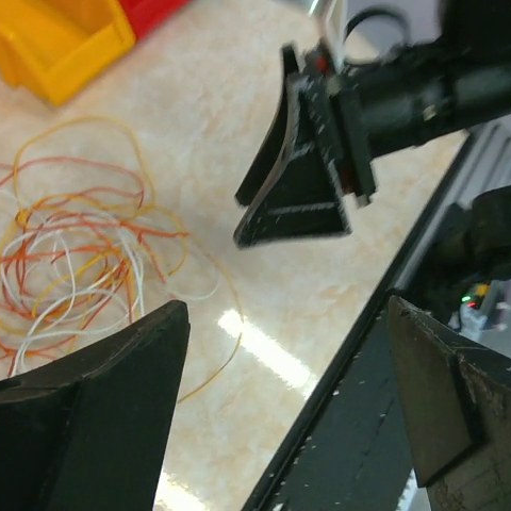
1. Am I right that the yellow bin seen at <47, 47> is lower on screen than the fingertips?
No
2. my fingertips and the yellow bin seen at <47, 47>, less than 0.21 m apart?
No
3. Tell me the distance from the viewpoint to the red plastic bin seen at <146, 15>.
0.450 m
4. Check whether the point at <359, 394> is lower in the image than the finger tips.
Yes
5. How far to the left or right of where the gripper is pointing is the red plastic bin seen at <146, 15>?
Left: 0.155 m
